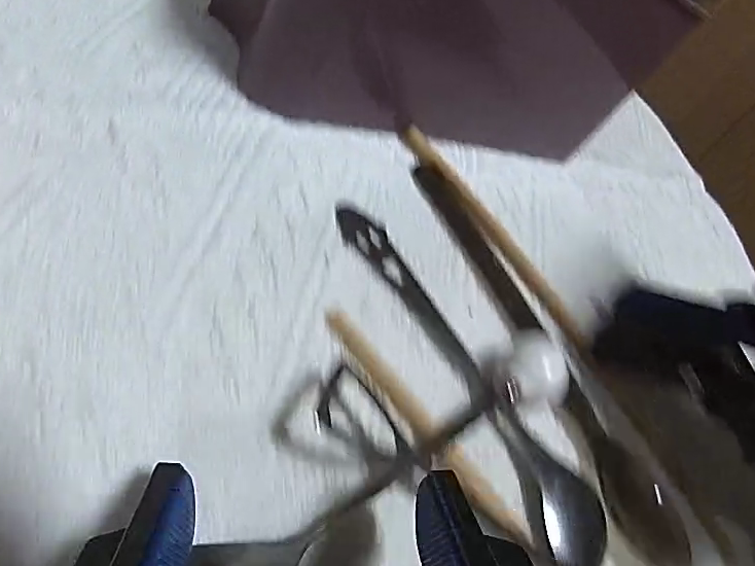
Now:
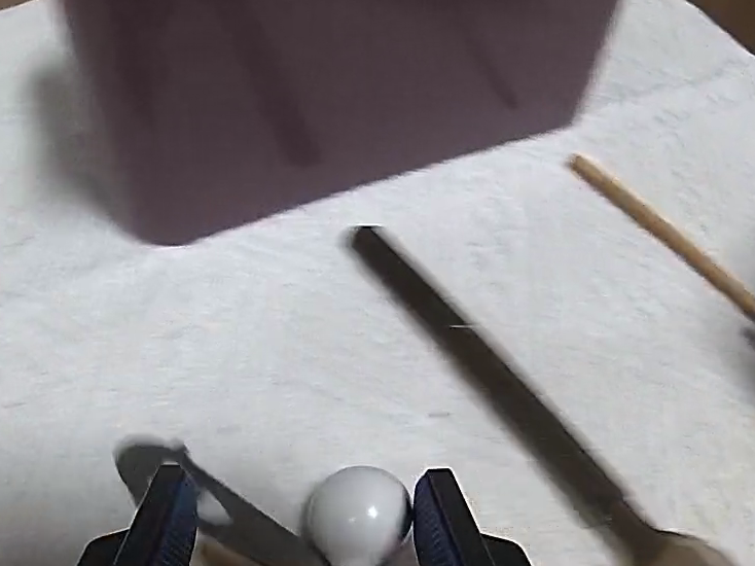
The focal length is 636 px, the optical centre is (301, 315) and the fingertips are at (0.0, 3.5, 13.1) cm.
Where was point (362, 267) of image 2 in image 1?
[422, 191]
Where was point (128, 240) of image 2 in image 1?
[241, 99]
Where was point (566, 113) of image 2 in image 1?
[563, 154]
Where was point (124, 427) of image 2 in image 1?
[237, 236]
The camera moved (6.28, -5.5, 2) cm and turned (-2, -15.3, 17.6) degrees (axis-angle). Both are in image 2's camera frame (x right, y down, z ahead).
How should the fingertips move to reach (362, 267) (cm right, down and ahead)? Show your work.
In image 1: (422, 191)
Lens distortion: small
Without the rotation = (422, 191) rotated by (2, 15.3, -17.6) degrees = (558, 95)
Shift in x = 558 - 362 = 196 px
Pixels from centre = 558 - 301 = 257 px
Depth = (focal length · move right - pixels from centre · move ahead) / shift = (636 · 6.28 - 257 · 2) / 196 = (3994.08 - 514) / 196 = 3480.08 / 196 = 17.8 cm
Right of the camera = (x - centre x) · depth / focal length = (362 - 301) · 17.8 / 636 = 1.7 cm
Down from the camera = (y - centre y) · depth / focal length = (267 - 315) · 17.8 / 636 = -1.3 cm
From the fingertips = (right, down, depth) - fingertips = (1.7, -1.3, 17.8) - (0.0, 3.5, 13.1) = (1.7, -4.8, 4.7) cm
Between the fingers? no
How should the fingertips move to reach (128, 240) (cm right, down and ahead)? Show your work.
In image 1: (241, 99)
Lens distortion: small
Without the rotation = (241, 99) rotated by (2, 15.3, -17.6) degrees = (343, 77)
Shift in x = 343 - 128 = 215 px
Pixels from centre = 343 - 301 = 42 px
Depth = (focal length · move right - pixels from centre · move ahead) / shift = (636 · 6.28 - 42 · 2) / 215 = (3994.08 - 84) / 215 = 3910.08 / 215 = 18.2 cm
Right of the camera ≈ -5.1 cm
Down from the camera ≈ -2.2 cm
From the fingertips = (right, down, depth) - fingertips = (-5.1, -2.2, 18.2) - (0.0, 3.5, 13.1) = (-5.1, -5.7, 5.1) cm
Between the fingers? no
